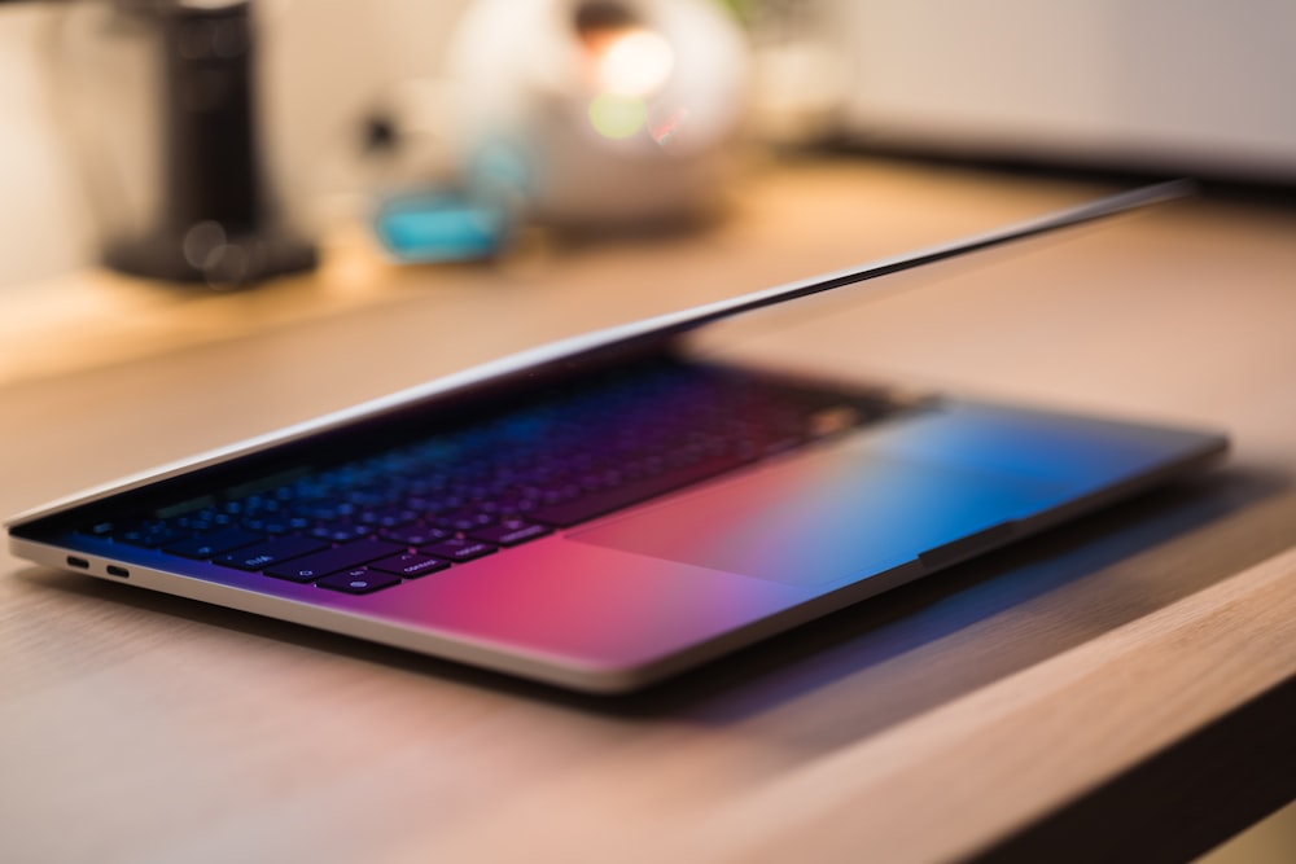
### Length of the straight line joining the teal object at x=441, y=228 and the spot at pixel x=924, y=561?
0.569 m

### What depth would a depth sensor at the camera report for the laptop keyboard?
0.834 m

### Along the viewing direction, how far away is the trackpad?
0.796 m

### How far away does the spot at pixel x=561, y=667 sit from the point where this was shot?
0.690 m

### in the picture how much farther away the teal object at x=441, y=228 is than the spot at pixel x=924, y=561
0.522 m

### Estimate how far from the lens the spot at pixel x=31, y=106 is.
1.231 m

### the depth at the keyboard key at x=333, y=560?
0.754 m

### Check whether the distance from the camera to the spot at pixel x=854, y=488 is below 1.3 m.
Yes

